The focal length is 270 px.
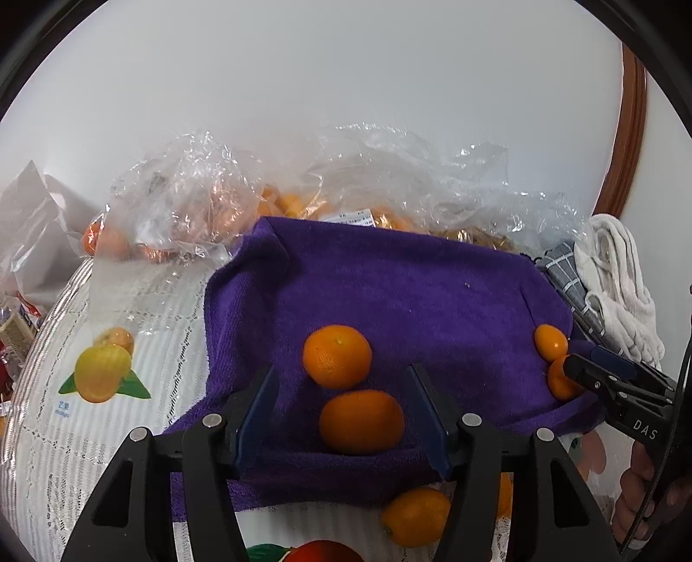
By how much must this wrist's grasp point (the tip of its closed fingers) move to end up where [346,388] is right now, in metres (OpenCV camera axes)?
(0.003, 0.017, 0.019)

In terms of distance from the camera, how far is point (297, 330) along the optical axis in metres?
0.185

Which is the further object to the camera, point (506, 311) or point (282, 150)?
point (282, 150)

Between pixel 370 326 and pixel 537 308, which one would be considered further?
pixel 537 308

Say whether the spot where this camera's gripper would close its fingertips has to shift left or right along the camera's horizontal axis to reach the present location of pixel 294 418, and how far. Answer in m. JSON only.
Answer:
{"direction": "left", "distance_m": 0.026}

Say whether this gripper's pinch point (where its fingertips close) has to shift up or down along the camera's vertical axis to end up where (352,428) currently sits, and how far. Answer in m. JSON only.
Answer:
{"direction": "down", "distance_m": 0.021}

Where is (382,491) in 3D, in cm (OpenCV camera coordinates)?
(1.9, 8.8, 9.9)

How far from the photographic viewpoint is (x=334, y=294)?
220mm

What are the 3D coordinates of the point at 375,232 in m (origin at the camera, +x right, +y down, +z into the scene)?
(0.032, -0.066, 0.252)

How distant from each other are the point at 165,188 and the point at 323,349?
0.213 m

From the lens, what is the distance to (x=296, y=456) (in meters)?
0.094

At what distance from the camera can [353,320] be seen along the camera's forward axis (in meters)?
0.200

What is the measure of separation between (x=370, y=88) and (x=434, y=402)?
34.5 centimetres

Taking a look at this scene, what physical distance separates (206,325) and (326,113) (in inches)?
10.94

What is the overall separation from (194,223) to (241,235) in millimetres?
49

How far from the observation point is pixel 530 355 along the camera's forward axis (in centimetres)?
20.2

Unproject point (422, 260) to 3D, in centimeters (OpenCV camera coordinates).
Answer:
(8.4, -4.2, 26.7)

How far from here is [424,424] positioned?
0.272ft

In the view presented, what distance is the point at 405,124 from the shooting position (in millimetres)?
283

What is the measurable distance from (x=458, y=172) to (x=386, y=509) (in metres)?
0.340

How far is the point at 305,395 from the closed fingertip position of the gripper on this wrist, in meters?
0.034

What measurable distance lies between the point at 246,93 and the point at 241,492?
37.6cm

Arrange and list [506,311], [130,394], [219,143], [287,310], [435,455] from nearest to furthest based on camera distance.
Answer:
[435,455] < [130,394] < [287,310] < [219,143] < [506,311]

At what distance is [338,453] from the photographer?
0.358 feet

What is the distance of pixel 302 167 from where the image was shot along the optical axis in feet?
0.905

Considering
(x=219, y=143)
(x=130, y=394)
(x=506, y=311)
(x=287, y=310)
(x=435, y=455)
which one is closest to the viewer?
(x=435, y=455)

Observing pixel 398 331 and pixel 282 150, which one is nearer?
pixel 398 331
